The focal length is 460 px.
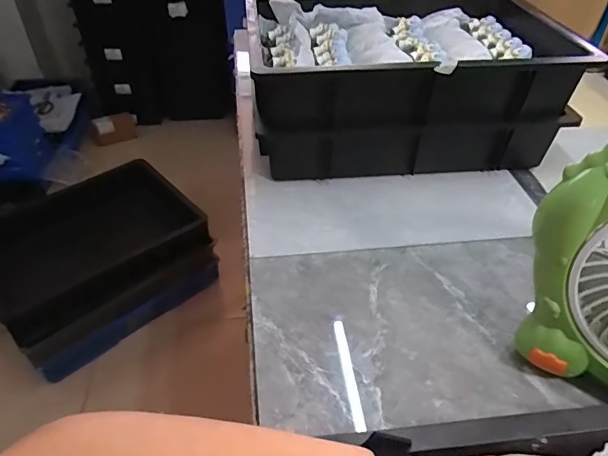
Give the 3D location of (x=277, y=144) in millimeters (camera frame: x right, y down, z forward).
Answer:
(-37, -115, 626)

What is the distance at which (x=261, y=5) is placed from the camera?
2.367ft

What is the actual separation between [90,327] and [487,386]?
4.752 ft

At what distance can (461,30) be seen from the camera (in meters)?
0.76

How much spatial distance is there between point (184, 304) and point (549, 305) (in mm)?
1469

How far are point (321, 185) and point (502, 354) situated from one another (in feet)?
1.06

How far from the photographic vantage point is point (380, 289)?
0.52 metres

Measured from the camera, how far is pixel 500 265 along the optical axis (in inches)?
21.87

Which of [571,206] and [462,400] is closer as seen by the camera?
[571,206]

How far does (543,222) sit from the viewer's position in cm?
38.1

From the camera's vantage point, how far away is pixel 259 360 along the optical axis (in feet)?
1.48

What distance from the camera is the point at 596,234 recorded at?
1.179ft

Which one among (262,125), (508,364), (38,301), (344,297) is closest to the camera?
(508,364)

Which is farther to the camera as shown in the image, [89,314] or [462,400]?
[89,314]

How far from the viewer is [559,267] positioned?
1.269 ft

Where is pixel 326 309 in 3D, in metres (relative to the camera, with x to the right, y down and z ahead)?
(0.024, 0.089, 0.498)

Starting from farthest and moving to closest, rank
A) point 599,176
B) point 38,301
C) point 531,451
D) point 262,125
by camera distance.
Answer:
point 38,301 > point 262,125 > point 599,176 > point 531,451

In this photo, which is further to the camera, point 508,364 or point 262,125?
point 262,125

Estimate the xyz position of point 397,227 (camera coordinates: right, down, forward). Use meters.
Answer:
(0.121, 0.000, 0.598)

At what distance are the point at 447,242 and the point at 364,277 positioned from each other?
0.13m

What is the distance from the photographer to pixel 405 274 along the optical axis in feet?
1.76

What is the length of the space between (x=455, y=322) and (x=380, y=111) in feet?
0.94

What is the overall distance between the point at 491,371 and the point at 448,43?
1.593ft
